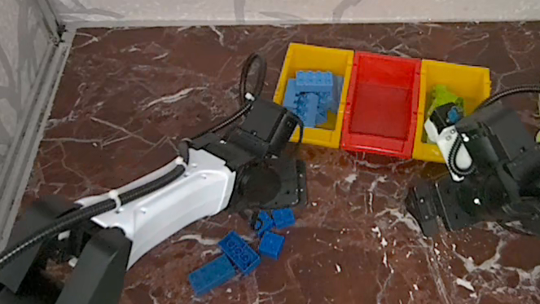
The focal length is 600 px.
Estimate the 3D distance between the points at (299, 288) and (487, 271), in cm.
28.6
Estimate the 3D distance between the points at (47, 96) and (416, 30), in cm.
73.8
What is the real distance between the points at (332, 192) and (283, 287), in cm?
17.4
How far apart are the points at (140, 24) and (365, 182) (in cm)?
58.5
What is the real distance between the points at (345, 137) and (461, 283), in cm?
28.9
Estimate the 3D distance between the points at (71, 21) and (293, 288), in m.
0.739
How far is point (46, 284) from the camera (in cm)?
49.4
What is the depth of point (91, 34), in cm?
122.3
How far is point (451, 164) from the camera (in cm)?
71.6
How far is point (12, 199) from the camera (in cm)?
101.0
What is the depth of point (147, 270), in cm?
91.2
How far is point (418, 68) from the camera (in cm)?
106.3
